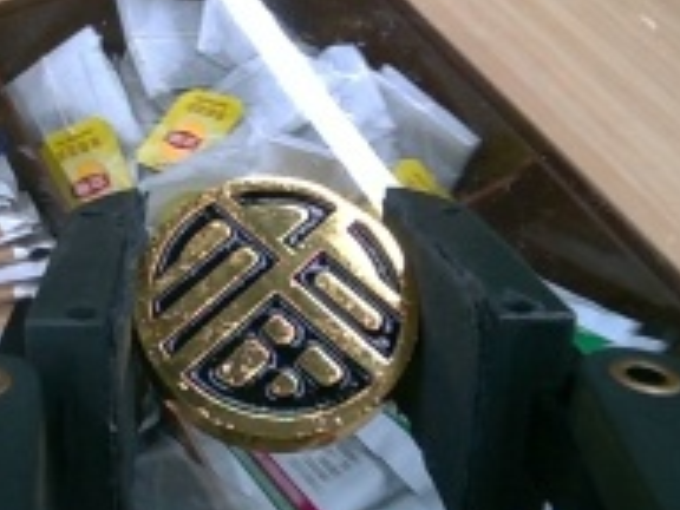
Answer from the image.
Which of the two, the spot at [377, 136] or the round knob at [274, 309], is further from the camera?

the spot at [377, 136]

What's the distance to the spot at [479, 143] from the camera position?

246 mm

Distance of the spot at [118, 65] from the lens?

244 mm

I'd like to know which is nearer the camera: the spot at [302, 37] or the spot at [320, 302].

the spot at [320, 302]

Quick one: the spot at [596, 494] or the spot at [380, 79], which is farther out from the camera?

the spot at [380, 79]

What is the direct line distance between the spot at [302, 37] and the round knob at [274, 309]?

199 mm

